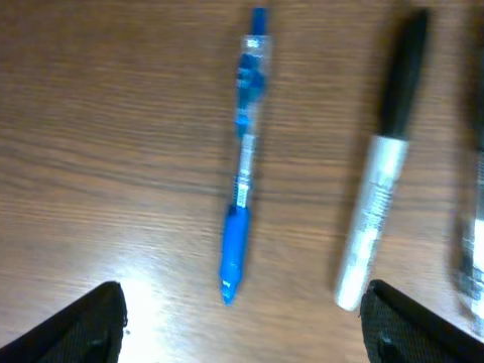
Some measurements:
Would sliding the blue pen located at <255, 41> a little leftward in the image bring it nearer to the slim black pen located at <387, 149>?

no

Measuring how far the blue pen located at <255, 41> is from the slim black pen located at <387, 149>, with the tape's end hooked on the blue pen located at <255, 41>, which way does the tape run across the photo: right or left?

right

